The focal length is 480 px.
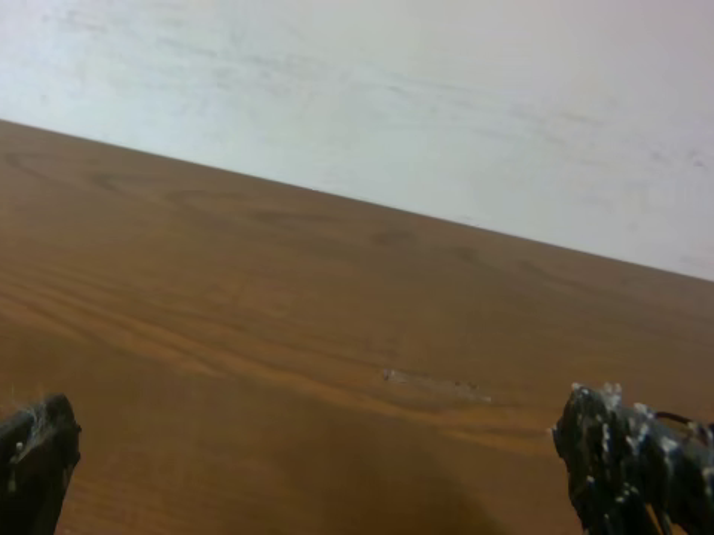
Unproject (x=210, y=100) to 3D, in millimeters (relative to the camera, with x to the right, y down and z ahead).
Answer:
(-173, -198, 553)

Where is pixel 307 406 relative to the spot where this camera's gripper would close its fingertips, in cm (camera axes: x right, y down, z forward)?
(-2.3, 5.7, 22.1)

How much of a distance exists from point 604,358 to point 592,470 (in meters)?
0.399

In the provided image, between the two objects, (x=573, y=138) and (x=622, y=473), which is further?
(x=573, y=138)

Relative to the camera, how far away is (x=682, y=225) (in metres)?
0.599

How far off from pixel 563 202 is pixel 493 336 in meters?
0.246

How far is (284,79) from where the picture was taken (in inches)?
21.11

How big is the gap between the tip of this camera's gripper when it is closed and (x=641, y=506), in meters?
0.055

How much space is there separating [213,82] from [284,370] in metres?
0.371

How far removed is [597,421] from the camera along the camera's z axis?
85 mm

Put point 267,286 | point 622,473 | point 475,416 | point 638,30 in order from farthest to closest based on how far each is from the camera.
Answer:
point 638,30
point 267,286
point 475,416
point 622,473

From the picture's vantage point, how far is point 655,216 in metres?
0.595

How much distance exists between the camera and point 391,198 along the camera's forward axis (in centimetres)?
60.0

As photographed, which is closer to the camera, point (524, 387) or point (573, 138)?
point (524, 387)

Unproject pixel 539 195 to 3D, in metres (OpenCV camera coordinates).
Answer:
(0.212, -0.085, 0.590)

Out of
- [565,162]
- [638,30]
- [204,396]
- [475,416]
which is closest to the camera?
[204,396]

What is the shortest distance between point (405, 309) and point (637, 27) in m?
0.367

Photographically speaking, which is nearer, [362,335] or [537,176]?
[362,335]

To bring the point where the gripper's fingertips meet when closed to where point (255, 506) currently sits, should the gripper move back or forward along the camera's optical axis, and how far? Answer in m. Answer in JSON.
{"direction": "forward", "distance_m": 0.155}

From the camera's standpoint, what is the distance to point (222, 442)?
0.909 feet

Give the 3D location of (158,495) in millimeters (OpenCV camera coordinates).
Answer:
(-103, 118, 240)

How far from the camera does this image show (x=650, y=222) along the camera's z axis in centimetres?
59.9

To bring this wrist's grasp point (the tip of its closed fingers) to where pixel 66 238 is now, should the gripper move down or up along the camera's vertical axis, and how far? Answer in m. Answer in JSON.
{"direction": "up", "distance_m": 0.060}

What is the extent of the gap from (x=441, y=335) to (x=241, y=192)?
29.0cm

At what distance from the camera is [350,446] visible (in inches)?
11.68

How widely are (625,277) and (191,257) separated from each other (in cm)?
48.9

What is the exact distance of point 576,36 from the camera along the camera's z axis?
1.659ft
